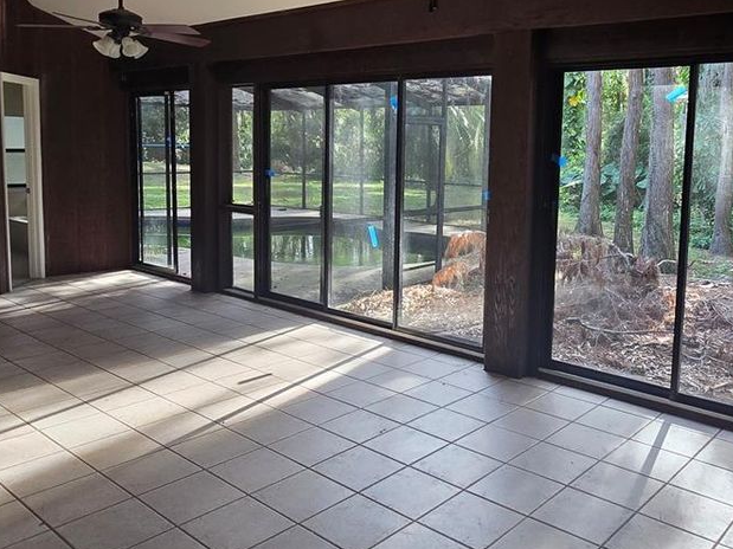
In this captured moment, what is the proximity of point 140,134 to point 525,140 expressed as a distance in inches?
211

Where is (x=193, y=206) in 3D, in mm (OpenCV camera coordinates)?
(-1773, -727, 6906)

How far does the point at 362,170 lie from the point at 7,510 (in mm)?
3509

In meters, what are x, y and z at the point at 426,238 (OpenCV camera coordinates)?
(0.50, -0.30, 5.20)

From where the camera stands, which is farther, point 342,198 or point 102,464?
point 342,198

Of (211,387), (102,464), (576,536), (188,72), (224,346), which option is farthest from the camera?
(188,72)

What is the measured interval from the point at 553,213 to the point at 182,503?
2775mm

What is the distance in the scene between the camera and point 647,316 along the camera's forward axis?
399 centimetres

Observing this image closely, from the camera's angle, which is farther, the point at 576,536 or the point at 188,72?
the point at 188,72

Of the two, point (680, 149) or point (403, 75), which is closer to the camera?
point (680, 149)

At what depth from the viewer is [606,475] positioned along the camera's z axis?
122 inches

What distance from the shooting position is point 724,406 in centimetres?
363

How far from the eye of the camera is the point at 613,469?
10.3 ft

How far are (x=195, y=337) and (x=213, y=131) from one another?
231 cm

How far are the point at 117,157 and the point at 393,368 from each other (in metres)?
4.98

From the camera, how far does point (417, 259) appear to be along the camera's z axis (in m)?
5.30

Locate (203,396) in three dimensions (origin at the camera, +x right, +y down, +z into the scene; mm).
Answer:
(-981, 735, 4176)

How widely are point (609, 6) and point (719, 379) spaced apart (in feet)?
7.58

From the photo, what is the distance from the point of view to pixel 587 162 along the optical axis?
13.4 feet

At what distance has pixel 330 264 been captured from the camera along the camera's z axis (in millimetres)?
5976

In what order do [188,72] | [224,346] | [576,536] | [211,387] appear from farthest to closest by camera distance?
[188,72] > [224,346] > [211,387] > [576,536]

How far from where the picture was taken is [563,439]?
3.47m

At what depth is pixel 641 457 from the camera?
3.26 meters
